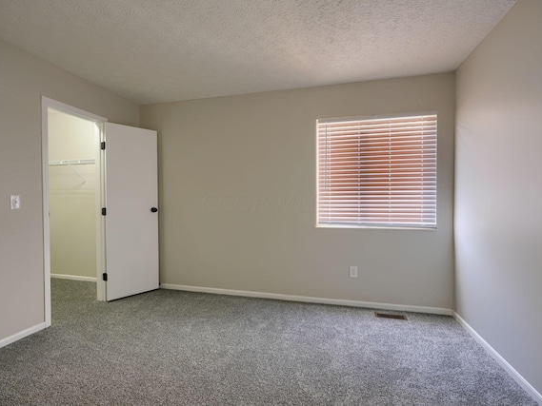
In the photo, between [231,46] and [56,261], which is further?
[56,261]

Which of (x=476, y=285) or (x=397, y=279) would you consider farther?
(x=397, y=279)

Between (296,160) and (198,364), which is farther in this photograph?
(296,160)

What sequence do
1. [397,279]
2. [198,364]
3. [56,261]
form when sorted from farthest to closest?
[56,261]
[397,279]
[198,364]

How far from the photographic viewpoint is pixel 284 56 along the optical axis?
2547mm

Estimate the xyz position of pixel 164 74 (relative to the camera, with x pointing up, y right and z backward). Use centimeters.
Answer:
(132, -110, -288)

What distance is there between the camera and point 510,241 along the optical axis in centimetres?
197

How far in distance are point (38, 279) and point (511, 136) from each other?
12.9ft

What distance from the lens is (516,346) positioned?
6.26 feet

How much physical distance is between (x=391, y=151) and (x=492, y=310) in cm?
169

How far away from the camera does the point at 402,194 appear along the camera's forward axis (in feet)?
10.2

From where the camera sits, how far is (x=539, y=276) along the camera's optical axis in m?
1.70

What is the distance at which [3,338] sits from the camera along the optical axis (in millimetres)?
2238

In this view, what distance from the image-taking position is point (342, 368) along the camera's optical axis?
2.03 metres

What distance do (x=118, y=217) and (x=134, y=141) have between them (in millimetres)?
949

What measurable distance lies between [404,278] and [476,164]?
4.36 feet

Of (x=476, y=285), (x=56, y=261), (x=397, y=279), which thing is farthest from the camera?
(x=56, y=261)

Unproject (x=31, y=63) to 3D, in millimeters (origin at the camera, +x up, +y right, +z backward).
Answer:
(1228, -2098, -2431)

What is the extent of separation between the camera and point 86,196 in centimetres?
408

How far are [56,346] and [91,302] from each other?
3.27 feet

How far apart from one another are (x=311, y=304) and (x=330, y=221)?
3.20 feet

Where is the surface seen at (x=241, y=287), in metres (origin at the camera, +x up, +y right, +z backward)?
(-1.05, -0.37, -3.51)

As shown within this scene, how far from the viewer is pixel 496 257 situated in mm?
2134
